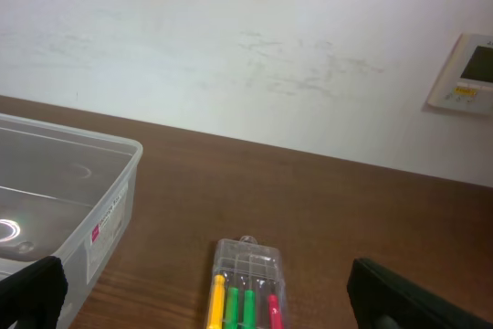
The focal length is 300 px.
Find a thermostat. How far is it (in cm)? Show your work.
Position in the image: (471, 71)
Edges: (464, 110), (471, 35)
Span in the image = √((471 - 464)² + (110 - 35)²) = 75 px
Real span ≈ 12.5 cm
Distance from the camera = focal length · real span / span in the image = 300 · 12.5 / 75 = 50.0 cm
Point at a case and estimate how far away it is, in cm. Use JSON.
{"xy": [247, 276], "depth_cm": 30.5}
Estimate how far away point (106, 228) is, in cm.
25.8
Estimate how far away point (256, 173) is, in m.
0.508
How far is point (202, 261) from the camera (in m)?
0.322
